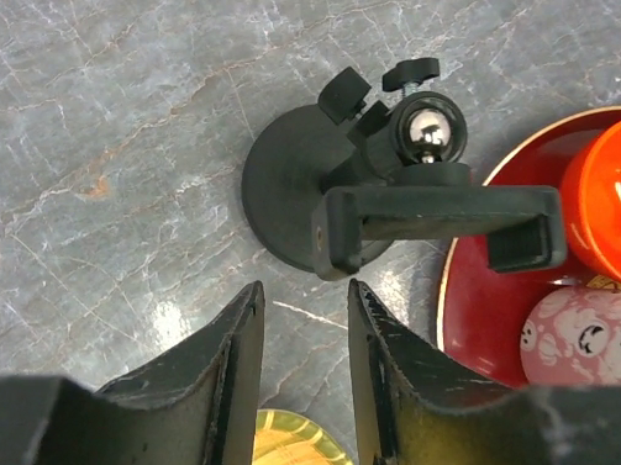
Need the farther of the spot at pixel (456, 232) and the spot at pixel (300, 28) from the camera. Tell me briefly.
It would be the spot at pixel (300, 28).
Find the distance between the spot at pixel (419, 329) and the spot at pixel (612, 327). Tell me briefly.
approx 11.7 centimetres
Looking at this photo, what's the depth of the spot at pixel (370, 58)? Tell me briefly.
33.5 centimetres or so.
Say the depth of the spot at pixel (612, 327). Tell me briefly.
The camera is 25.9 centimetres from the spot at pixel (612, 327).
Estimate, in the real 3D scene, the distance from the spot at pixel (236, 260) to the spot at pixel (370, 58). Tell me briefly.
~16.7 centimetres
